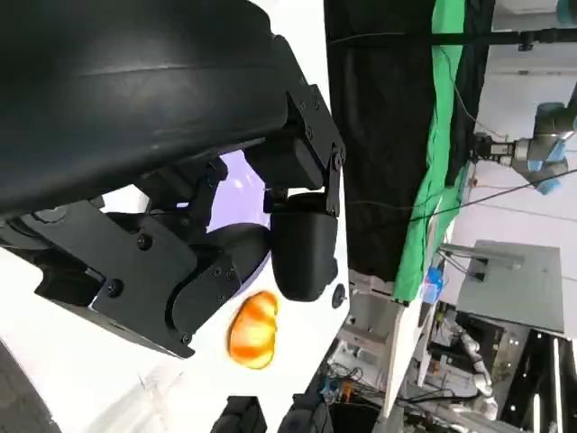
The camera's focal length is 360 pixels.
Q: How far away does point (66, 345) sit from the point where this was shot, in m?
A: Depth: 0.266 meters.
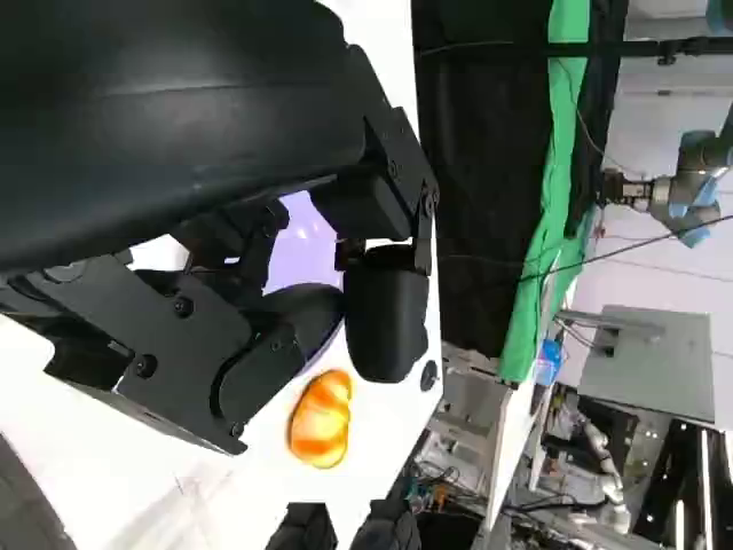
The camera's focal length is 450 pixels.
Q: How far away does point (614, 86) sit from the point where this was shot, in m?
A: Depth: 1.212 meters.
